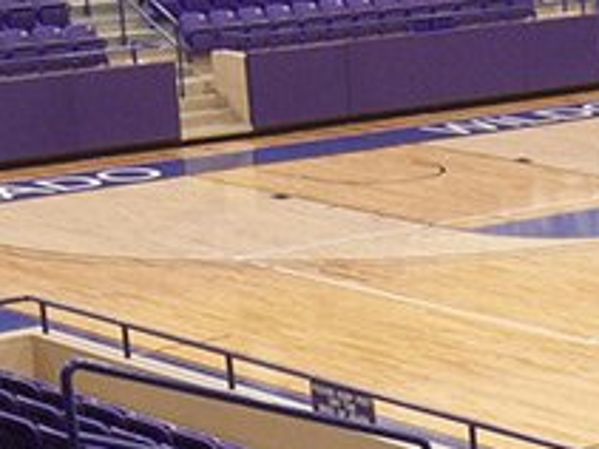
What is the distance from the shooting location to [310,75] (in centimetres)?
2031

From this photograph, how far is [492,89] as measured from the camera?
21281 millimetres

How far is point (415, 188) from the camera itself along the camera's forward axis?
17.6m

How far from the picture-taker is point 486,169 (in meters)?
18.2
